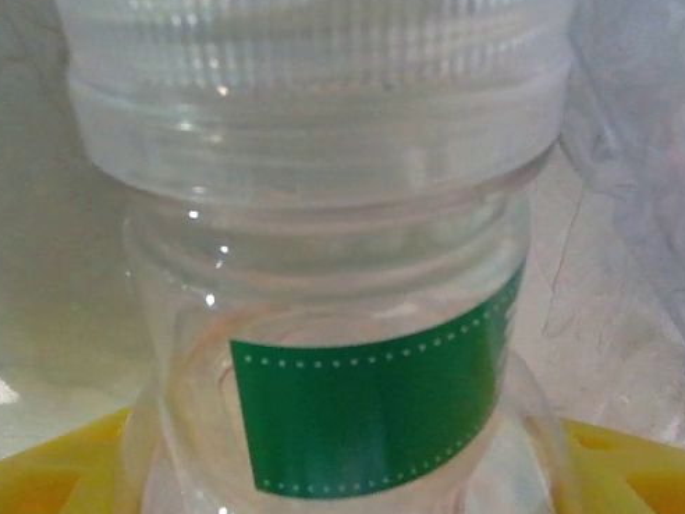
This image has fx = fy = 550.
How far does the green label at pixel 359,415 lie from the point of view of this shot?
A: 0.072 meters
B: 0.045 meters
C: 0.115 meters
A
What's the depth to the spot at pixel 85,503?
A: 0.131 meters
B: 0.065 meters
B
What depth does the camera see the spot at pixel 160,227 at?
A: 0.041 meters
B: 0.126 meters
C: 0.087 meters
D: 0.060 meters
C
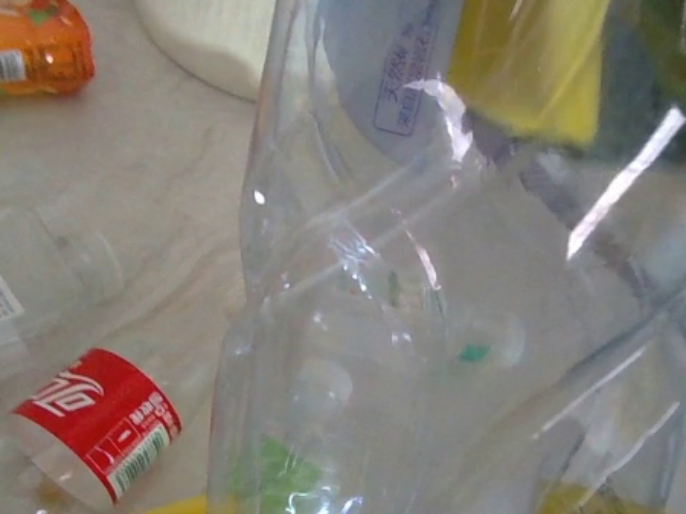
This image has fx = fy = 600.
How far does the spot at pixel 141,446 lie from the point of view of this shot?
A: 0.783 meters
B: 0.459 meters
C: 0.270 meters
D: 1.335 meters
C
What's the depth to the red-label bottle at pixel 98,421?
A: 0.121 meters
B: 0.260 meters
B
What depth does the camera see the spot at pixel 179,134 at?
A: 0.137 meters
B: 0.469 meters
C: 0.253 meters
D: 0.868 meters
B
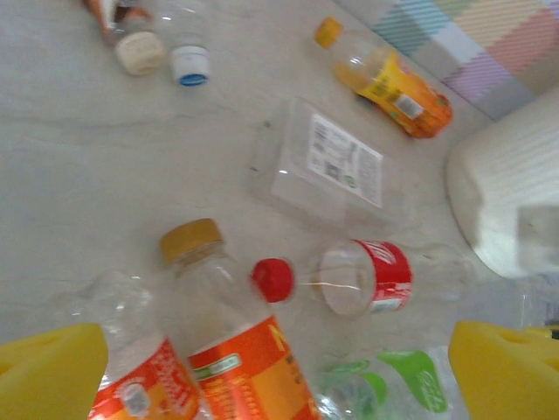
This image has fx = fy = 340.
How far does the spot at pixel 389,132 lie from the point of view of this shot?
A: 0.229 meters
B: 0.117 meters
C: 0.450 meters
C
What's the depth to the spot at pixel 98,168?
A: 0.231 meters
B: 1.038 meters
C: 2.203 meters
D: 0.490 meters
A
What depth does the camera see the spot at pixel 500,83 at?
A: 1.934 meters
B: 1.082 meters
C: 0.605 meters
C
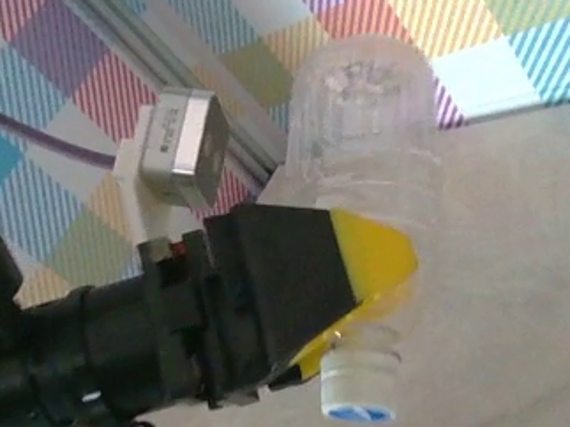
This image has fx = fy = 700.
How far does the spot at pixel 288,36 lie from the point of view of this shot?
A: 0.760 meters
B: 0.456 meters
A
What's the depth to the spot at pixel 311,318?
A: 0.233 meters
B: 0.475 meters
A
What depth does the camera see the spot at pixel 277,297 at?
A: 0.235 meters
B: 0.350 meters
A
